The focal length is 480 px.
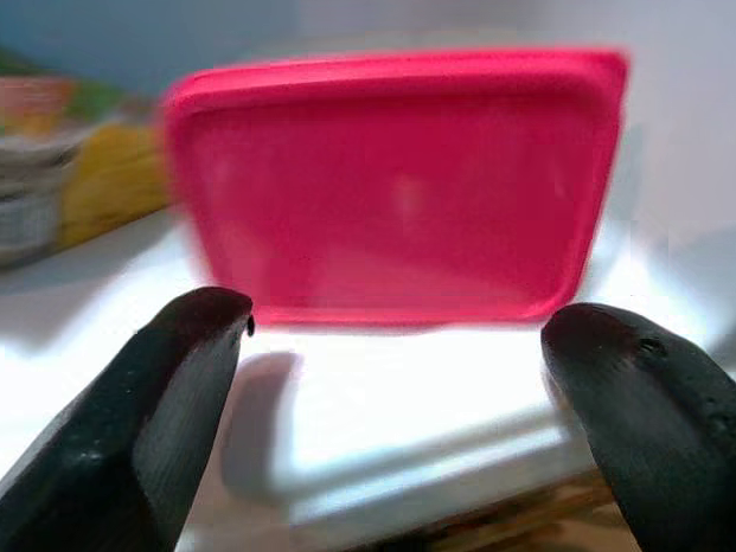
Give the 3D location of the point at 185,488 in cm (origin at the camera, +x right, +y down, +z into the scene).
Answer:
(-2.8, 3.2, 7.3)

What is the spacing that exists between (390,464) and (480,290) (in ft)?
0.151

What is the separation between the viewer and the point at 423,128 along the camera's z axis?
9.4 cm

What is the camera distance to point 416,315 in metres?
0.124

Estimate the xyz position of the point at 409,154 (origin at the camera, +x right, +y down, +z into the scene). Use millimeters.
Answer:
(8, -25, 97)

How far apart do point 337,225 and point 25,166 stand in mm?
85

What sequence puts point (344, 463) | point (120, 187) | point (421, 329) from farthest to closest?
point (120, 187)
point (421, 329)
point (344, 463)

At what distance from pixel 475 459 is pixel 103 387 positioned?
72mm

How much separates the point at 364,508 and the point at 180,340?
53mm

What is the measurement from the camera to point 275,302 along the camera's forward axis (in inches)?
4.94

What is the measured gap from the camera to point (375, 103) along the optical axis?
9.2 cm

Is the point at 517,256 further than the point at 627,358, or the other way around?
the point at 517,256

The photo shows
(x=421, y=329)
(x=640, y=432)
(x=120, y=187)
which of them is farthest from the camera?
(x=120, y=187)

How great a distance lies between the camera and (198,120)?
98 mm

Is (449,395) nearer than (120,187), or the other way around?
(449,395)

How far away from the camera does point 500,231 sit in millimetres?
107

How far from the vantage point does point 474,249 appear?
110 millimetres

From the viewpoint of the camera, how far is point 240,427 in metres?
0.103

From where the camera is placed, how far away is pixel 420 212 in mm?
105

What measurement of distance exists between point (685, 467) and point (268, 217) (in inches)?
3.50

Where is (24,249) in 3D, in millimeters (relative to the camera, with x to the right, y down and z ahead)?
(-101, -8, 140)

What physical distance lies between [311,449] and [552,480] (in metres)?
0.055

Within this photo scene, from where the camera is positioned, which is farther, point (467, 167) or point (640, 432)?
point (467, 167)
